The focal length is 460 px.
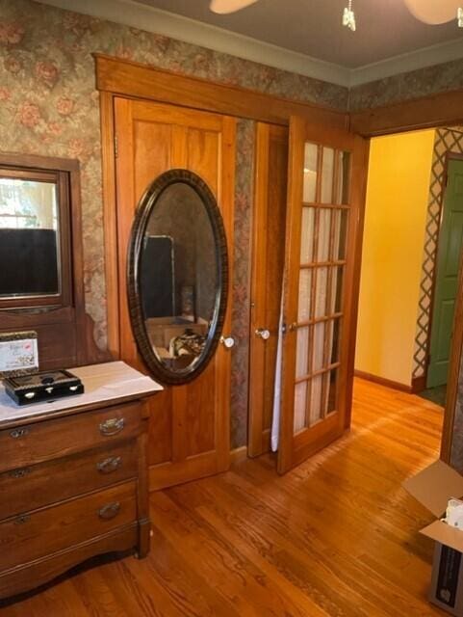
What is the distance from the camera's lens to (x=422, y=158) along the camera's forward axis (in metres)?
3.82

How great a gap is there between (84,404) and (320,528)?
53.3 inches

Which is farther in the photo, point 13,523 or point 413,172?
point 413,172

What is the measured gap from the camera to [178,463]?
8.43 feet

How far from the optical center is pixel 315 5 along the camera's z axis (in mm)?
1998

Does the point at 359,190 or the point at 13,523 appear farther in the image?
the point at 359,190

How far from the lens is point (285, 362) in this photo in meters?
2.63

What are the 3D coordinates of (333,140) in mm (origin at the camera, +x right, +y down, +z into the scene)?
(606, -997, 2707)

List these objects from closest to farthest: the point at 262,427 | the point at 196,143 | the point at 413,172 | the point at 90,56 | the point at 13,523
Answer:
the point at 13,523 → the point at 90,56 → the point at 196,143 → the point at 262,427 → the point at 413,172

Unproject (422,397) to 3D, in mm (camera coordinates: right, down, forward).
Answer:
(1687, 788, 4035)

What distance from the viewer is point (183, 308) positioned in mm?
2434

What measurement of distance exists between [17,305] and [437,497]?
6.77 feet

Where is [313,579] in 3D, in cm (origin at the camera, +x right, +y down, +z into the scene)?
(35, 115, 193)

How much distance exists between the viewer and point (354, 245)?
3.02 m

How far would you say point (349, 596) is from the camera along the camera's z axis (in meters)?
1.86

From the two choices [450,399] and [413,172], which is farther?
[413,172]

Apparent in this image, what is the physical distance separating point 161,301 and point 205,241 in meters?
0.40

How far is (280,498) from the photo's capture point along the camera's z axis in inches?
98.4

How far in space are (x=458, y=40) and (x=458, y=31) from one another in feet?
0.34

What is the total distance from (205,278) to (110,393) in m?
0.91

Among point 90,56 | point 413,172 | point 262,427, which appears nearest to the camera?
point 90,56

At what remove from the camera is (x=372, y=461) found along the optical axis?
9.60 ft

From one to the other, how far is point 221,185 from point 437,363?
290 centimetres
